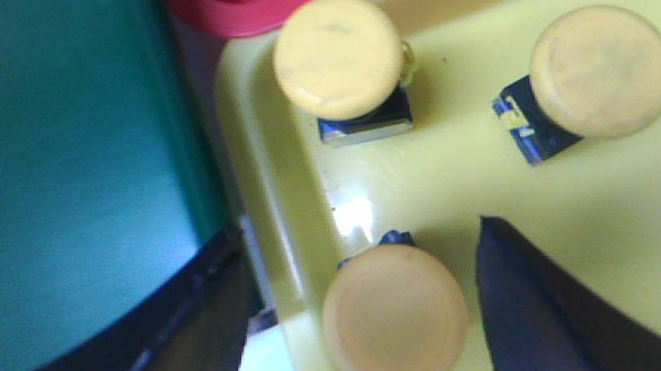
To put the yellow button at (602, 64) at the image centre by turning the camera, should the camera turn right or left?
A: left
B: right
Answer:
B: right
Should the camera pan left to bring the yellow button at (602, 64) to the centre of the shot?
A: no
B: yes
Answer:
A: no
